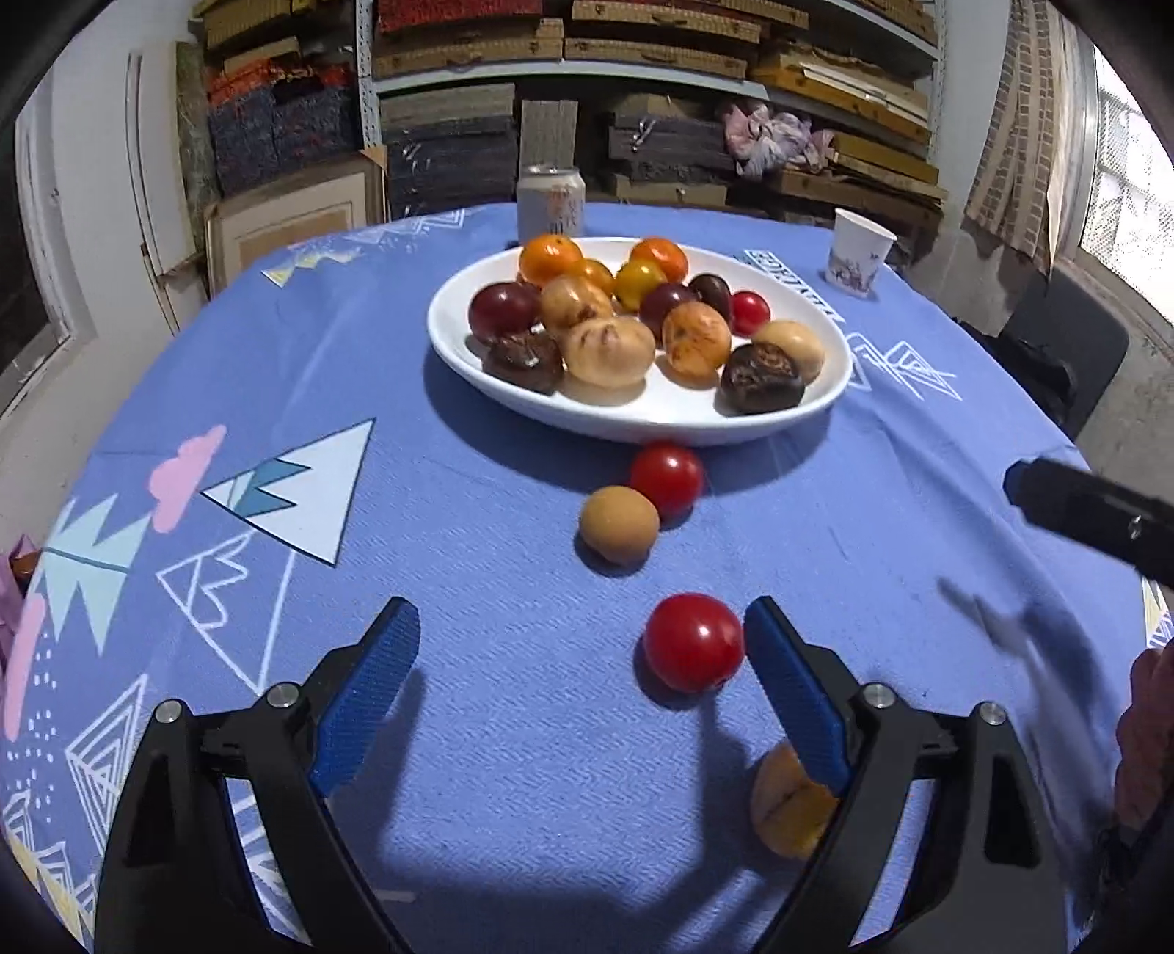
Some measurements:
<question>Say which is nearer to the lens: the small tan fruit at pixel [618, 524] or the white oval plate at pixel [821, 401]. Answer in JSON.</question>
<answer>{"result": "small tan fruit"}</answer>
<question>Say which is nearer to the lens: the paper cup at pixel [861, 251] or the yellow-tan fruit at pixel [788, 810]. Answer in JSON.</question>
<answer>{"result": "yellow-tan fruit"}</answer>
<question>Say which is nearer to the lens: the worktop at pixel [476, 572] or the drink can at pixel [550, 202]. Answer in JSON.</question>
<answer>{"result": "worktop"}</answer>
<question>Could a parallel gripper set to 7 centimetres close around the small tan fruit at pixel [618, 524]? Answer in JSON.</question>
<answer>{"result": true}</answer>
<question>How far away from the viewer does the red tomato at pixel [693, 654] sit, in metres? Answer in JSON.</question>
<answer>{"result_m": 0.122}</answer>
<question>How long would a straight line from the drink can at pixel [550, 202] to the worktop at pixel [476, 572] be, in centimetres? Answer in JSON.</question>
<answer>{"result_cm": 34.3}</answer>
